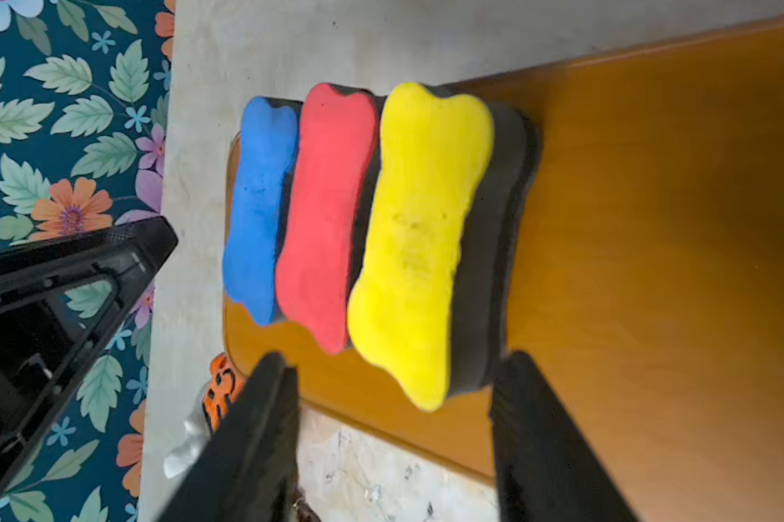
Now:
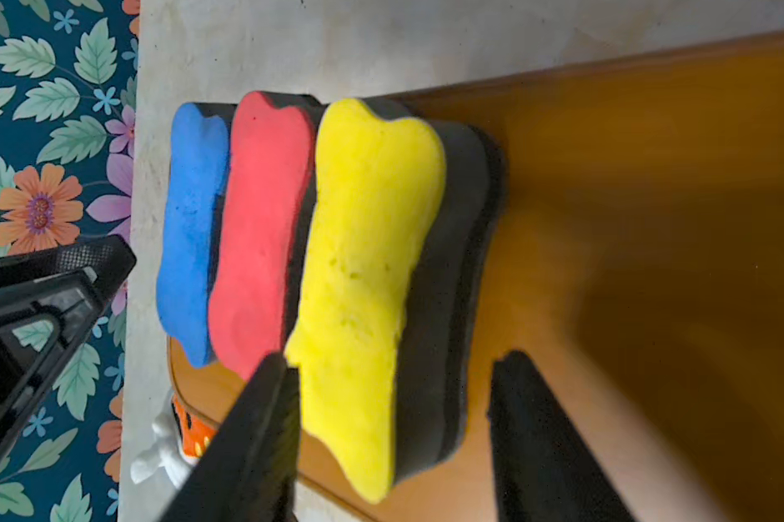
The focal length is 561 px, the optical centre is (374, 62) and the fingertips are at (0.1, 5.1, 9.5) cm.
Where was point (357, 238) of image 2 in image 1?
[417, 196]
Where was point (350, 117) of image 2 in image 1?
[411, 97]
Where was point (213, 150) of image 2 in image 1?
[281, 136]
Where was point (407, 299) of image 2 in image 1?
[461, 241]
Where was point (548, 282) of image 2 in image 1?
[577, 230]
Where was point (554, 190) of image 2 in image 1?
[582, 156]
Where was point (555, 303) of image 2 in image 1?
[584, 246]
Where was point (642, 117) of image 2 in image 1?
[654, 92]
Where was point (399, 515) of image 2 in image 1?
[450, 432]
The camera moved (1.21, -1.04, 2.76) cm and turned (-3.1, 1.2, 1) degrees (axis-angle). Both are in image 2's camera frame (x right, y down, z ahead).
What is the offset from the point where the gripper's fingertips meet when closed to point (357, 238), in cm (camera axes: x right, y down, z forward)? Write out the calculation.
Same point in image 1: (417, 196)
Lens distortion: small
Without the rotation = (417, 196) rotated by (3.1, -1.2, -1) degrees = (407, 163)
Parallax in y = 163 - 238 = -75 px
Pixels from centre = 163 - 62 = 101 px
Depth = (focal length × move down - pixels from centre × move ahead) / parallax = (561 × (-1.04) - 101 × 2.76) / (-75) = (-583.44 - 278.76) / (-75) = -862.2 / (-75) = 11.5 cm
Right of the camera ≈ -0.4 cm
Down from the camera ≈ 3.4 cm
Offset = (right, down, depth) - fingertips = (-0.4, 3.4, 11.5) - (0.1, 5.1, 9.5) = (-0.5, -1.7, 2.0) cm
Between the fingers? no
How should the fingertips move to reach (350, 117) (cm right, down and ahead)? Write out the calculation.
Same point in image 1: (411, 97)
Lens distortion: small
Without the rotation = (411, 97) rotated by (3.1, -1.2, -1) degrees = (399, 66)
Parallax in y = 66 - 117 = -51 px
Pixels from centre = 66 - 62 = 4 px
Depth = (focal length × move down - pixels from centre × move ahead) / parallax = (561 × (-1.04) - 4 × 2.76) / (-51) = (-583.44 - 11.04) / (-51) = -594.48 / (-51) = 11.7 cm
Right of the camera = (x - centre x) × depth / focal length = (350 - 374) × 11.7 / 561 = -0.5 cm
Down from the camera = (y - centre y) × depth / focal length = (117 - 62) × 11.7 / 561 = 1.1 cm
Offset = (right, down, depth) - fingertips = (-0.5, 1.1, 11.7) - (0.1, 5.1, 9.5) = (-0.6, -4.0, 2.2) cm
Between the fingers? no
